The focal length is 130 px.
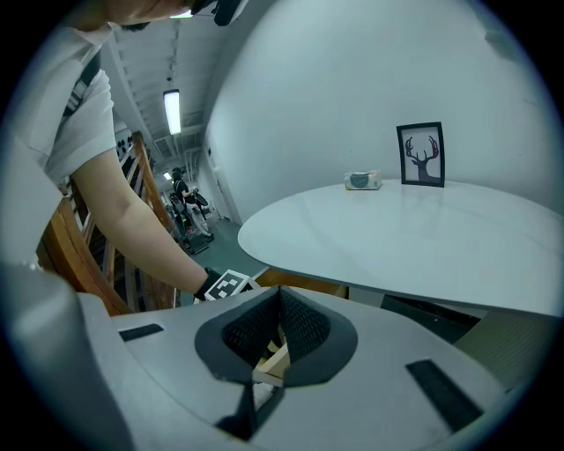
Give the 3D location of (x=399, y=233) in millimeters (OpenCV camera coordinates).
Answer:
(195, 20, 174)

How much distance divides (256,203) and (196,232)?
4.401ft

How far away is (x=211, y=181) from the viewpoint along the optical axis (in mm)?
3343

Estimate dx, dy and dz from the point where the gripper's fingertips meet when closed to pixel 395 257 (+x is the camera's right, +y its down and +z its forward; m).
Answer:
(0.157, -0.006, 0.032)

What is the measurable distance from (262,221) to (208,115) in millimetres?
2620

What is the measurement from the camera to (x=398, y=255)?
14.0 centimetres

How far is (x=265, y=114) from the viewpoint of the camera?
2.920 ft

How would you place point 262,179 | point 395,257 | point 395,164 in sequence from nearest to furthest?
point 395,257 < point 395,164 < point 262,179

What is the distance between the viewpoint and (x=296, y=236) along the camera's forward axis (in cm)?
27.2

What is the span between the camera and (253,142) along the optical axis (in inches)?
46.71

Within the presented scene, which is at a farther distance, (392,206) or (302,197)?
(302,197)

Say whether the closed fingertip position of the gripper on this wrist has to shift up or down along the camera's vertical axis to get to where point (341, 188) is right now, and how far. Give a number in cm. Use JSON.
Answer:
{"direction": "up", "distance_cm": 19.7}

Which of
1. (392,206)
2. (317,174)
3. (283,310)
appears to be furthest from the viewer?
(317,174)

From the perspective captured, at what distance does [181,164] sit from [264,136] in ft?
13.710

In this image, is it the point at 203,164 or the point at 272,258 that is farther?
the point at 203,164

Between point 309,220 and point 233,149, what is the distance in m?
1.714

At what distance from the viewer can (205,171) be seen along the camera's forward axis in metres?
3.448

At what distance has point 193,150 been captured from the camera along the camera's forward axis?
3.040 meters

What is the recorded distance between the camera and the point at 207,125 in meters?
2.028

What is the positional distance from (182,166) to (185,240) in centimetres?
290.5

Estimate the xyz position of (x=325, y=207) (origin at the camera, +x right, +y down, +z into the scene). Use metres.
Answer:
(0.134, -0.042, 0.380)

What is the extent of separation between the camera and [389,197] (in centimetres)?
30.9

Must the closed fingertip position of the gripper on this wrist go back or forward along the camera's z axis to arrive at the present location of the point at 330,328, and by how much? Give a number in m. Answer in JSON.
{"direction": "back", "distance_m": 0.052}

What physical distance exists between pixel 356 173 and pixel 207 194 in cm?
482.0

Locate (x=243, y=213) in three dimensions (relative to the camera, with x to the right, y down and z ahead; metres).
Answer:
(-0.651, -0.146, 2.327)

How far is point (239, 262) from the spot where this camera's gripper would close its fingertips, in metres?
1.724

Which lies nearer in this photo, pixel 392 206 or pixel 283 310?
pixel 283 310
